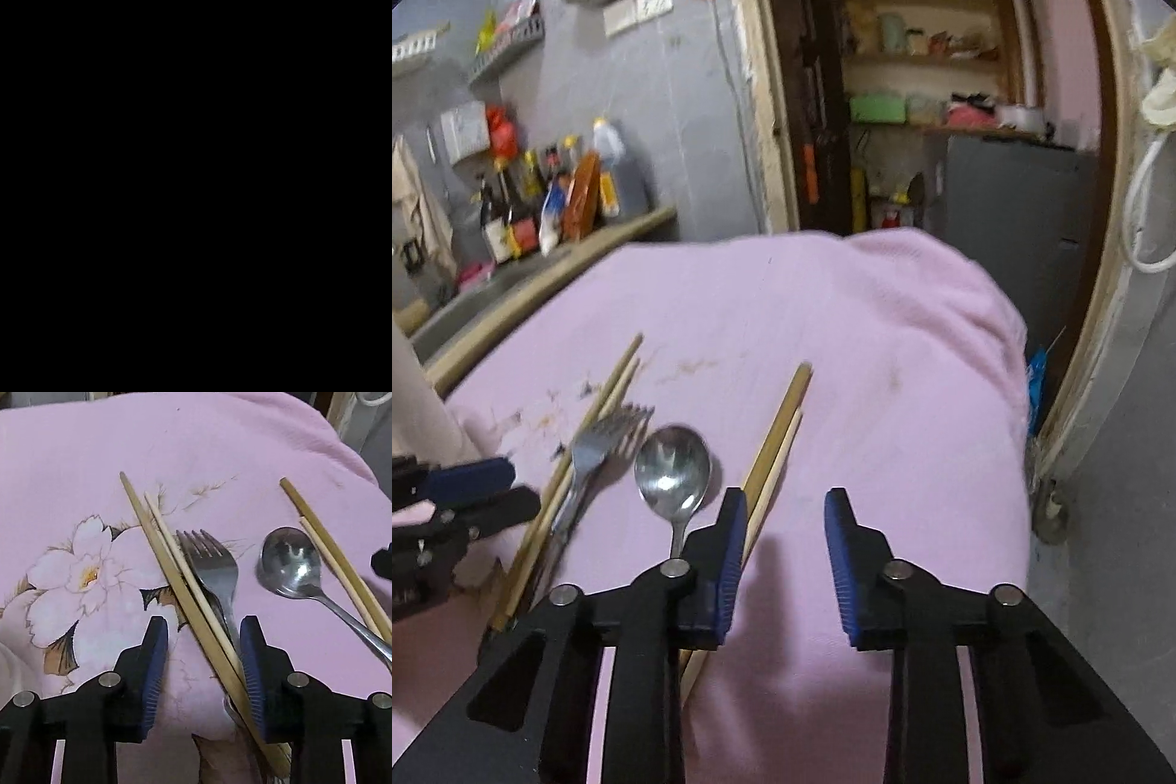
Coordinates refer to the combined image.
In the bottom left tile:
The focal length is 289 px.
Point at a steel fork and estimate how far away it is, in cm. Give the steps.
Location: (210, 558)
Edges: (203, 590), (238, 571)
Size in the image = sqrt((238 - 203)^2 + (590 - 571)^2) = 40 px
True size: about 2.3 cm
Distance from the camera = focal length * true size / size in the image = 289 * 2.3 / 40 = 16.6 cm
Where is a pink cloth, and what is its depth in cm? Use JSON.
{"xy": [57, 460], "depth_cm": 23.8}
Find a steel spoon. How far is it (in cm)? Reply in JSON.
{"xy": [288, 564], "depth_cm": 16.6}
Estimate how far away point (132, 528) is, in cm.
19.2
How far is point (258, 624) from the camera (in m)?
0.117
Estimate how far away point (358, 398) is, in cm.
65.5
